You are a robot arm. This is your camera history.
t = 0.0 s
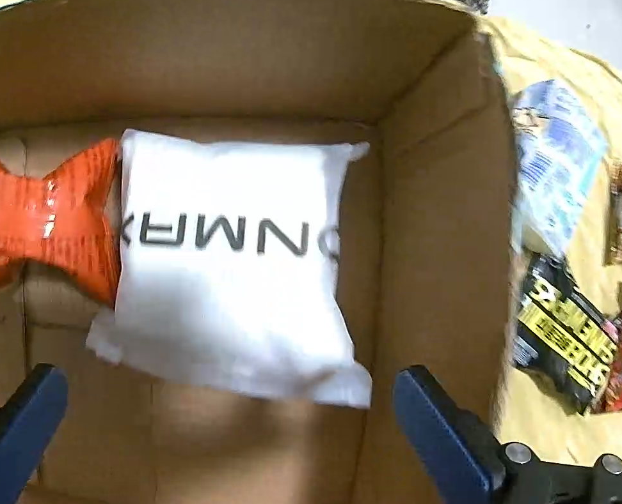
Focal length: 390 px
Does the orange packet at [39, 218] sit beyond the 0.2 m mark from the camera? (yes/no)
no

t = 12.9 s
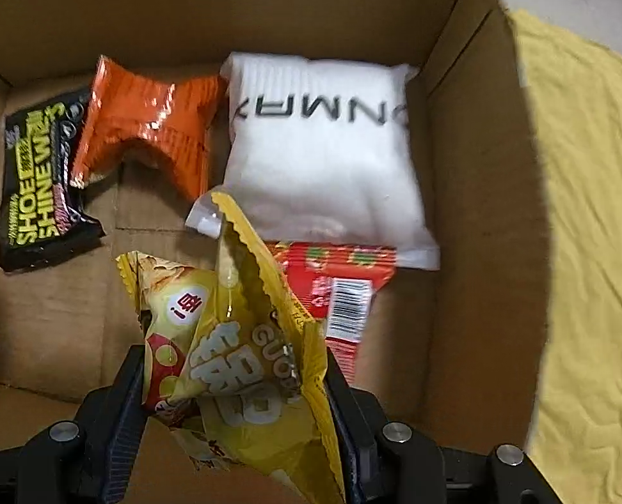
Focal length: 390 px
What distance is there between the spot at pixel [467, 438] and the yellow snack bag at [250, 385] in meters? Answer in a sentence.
That's roughly 0.13 m.

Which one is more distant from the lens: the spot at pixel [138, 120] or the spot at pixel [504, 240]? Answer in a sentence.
The spot at pixel [138, 120] is further away.

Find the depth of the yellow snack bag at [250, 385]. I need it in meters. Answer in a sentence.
It's about 0.09 m away.

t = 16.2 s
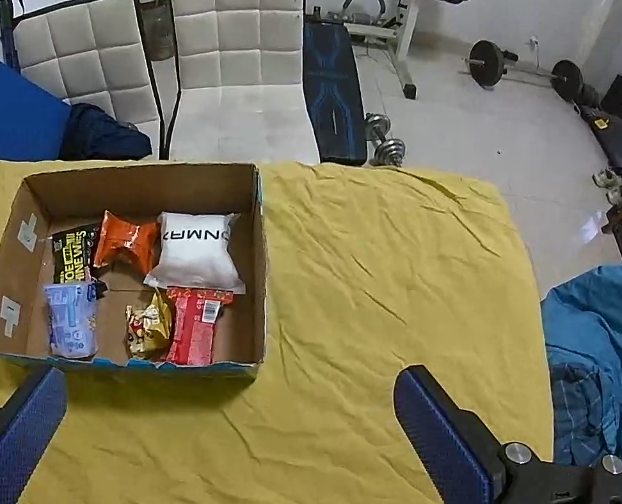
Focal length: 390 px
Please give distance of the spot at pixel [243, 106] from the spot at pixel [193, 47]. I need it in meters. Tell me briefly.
About 0.24 m apart.

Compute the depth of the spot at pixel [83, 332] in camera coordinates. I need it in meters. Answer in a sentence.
It's roughly 0.41 m from the lens.

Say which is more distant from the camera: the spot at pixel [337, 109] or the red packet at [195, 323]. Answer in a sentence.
The farther one is the spot at pixel [337, 109].

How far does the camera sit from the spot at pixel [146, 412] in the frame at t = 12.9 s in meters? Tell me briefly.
Maybe 0.09 m.

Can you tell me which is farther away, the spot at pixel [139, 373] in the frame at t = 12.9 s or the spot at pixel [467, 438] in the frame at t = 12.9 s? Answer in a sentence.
It would be the spot at pixel [467, 438] in the frame at t = 12.9 s.

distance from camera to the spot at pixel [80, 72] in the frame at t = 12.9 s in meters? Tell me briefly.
Somewhere near 0.23 m.

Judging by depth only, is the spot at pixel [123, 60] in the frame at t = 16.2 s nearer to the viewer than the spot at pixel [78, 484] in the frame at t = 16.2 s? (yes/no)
no

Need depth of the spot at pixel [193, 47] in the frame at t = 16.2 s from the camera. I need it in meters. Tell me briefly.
Looks like 1.04 m.

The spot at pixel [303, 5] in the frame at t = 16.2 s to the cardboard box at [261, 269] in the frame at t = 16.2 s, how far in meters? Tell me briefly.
0.91 m

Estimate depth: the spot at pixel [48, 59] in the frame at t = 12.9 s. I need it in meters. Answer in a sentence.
The spot at pixel [48, 59] in the frame at t = 12.9 s sits about 0.21 m away.

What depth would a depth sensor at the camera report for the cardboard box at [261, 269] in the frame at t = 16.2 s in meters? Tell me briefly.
About 0.45 m.

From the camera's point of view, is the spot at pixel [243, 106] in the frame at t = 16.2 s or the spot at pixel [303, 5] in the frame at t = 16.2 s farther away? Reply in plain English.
The spot at pixel [243, 106] in the frame at t = 16.2 s, I'd say.

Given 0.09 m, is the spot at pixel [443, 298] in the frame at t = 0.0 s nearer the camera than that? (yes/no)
no

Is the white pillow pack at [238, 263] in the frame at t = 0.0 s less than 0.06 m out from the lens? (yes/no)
no

